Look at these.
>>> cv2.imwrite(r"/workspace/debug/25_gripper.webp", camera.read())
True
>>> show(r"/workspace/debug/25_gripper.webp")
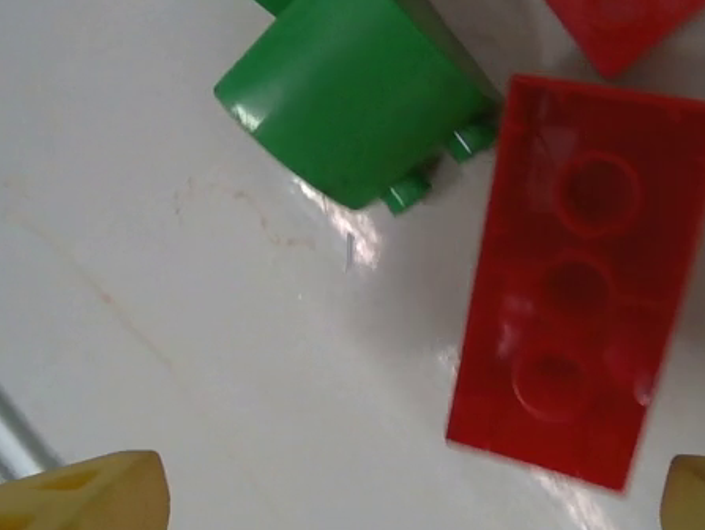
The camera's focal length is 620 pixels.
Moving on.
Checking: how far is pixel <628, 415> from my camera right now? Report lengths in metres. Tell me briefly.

About 0.095 m from the camera.

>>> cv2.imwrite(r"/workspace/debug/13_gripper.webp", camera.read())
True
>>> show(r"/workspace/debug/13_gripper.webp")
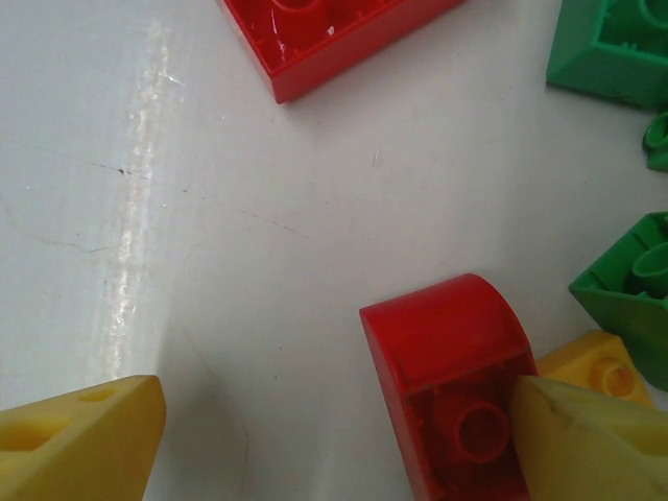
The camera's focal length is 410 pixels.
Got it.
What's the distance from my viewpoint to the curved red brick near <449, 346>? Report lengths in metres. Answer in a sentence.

The depth is 0.091 m.

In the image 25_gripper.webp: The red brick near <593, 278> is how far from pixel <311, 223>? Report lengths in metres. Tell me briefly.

Somewhere around 0.063 m.

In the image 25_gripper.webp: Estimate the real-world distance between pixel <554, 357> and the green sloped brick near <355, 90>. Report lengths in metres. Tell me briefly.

~0.053 m

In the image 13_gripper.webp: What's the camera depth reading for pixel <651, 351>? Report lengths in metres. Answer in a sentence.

Pixel <651, 351> sits about 0.098 m away.

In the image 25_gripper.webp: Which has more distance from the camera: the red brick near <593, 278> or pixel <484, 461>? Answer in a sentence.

It would be pixel <484, 461>.

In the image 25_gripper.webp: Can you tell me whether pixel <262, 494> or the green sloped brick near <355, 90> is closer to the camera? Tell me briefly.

Looks like the green sloped brick near <355, 90>.

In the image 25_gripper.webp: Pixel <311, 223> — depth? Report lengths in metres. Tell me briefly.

Roughly 0.135 m from the viewpoint.

